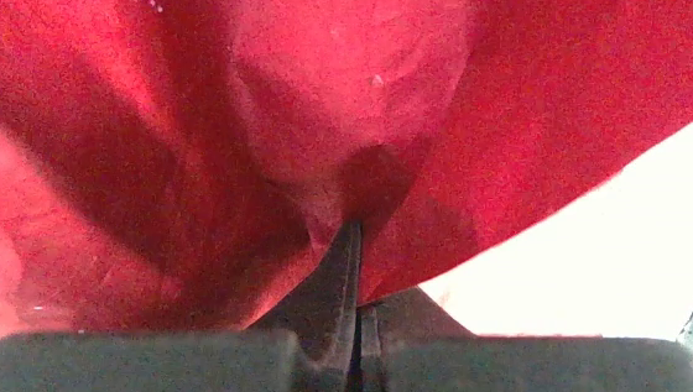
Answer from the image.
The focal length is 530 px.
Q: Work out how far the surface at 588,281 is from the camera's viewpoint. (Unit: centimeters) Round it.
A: Roughly 27 cm.
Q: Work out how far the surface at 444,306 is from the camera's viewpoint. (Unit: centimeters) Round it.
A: That's 21 cm.
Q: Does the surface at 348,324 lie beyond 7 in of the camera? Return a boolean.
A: false
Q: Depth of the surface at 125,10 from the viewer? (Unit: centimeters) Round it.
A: Maybe 11 cm.
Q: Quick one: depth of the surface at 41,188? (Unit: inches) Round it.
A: 5 in.
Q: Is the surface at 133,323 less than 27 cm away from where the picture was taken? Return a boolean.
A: true
